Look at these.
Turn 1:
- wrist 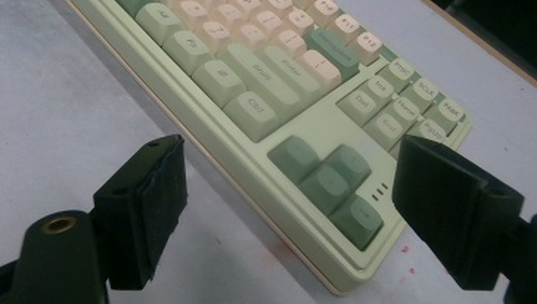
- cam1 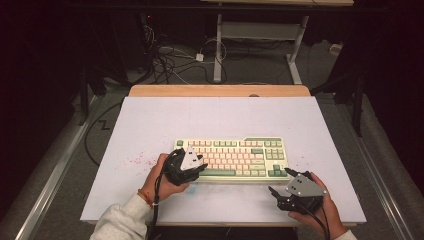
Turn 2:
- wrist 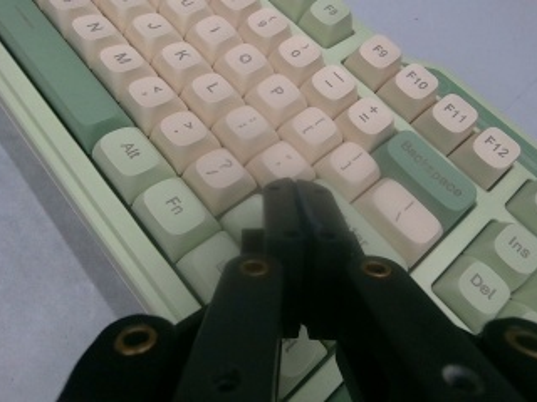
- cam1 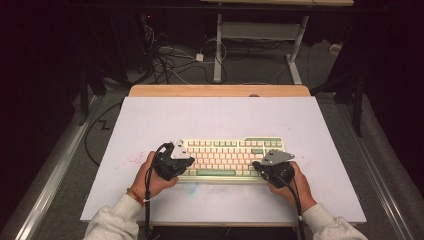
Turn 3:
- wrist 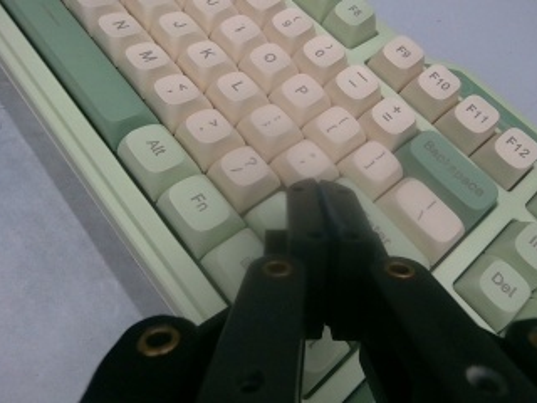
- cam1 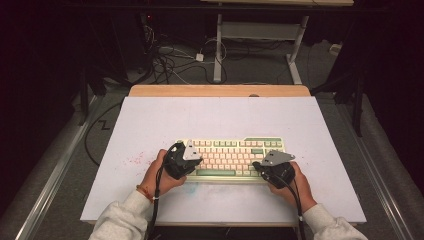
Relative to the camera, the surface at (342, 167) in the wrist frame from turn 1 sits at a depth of 14.7 cm.
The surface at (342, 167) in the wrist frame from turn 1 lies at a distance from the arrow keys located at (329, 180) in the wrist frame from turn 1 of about 1.3 cm.
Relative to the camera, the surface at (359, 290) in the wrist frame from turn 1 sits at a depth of 14.8 cm.
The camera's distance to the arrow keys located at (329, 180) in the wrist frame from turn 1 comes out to 13.9 cm.
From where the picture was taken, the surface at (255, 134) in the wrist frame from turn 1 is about 14.6 cm away.
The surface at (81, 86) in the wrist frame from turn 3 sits 12.4 cm from the camera.
